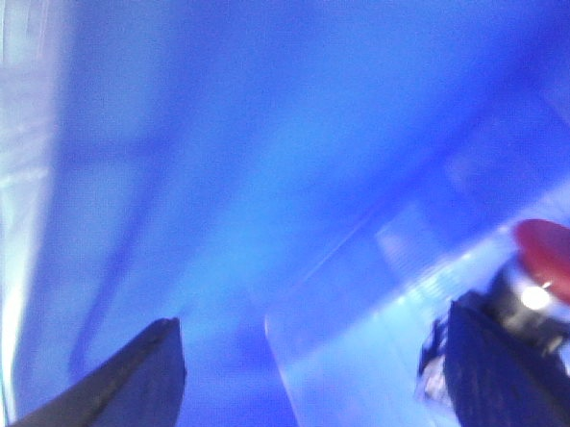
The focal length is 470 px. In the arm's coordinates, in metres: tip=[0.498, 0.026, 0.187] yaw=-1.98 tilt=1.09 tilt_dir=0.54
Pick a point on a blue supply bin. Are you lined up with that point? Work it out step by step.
Blue supply bin: pixel (309, 170)
Spot straight below the gripper: (542, 333)
Gap right in the picture ≈ -0.045 m
Gap up in the picture ≈ 0.062 m
Picture right, in the arm's axes = (cos(yaw), sin(yaw)) = (cos(-1.98), sin(-1.98)) = (-0.398, -0.917)
Picture up, in the arm's axes = (-sin(yaw), cos(yaw)) = (0.917, -0.398)
Move = gap right · picture right + gap up · picture up = -0.045 · (-0.398, -0.917) + 0.062 · (0.917, -0.398) = (0.075, 0.017) m
New position = tip + move = (0.498, 0.026) + (0.075, 0.017) = (0.573, 0.043) m
Length of the move = √(0.075² + 0.017²) = 0.077 m
Lined up (within 0.02 m)? 0.077 ≥ 0.02, so no
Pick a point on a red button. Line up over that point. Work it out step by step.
Red button: pixel (558, 257)
Spot straight below the gripper: (542, 333)
Gap right in the picture ≈ 0.013 m
Gap up in the picture ≈ 0.025 m
Picture right, in the arm's axes = (cos(yaw), sin(yaw)) = (cos(-1.98), sin(-1.98)) = (-0.398, -0.917)
Picture up, in the arm's axes = (-sin(yaw), cos(yaw)) = (0.917, -0.398)
Move = gap right · picture right + gap up · picture up = 0.013 · (-0.398, -0.917) + 0.025 · (0.917, -0.398) = (0.018, -0.022) m
New position = tip + move = (0.498, 0.026) + (0.018, -0.022) = (0.516, 0.004) m
Length of the move = √(0.018² + (-0.022)²) = 0.028 m
Lined up before the move (within 0.02 m)? 0.028 ≥ 0.02, so no
